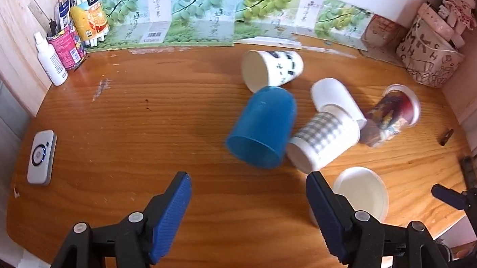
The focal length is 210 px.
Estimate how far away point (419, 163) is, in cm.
30.7
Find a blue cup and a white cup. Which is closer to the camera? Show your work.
Blue cup: at (258, 138), depth ≈ 23.0 cm
White cup: at (327, 91), depth ≈ 30.1 cm
Depths: 23.0 < 30.1
Answer: blue cup
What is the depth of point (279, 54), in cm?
31.6
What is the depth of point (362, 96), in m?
0.382
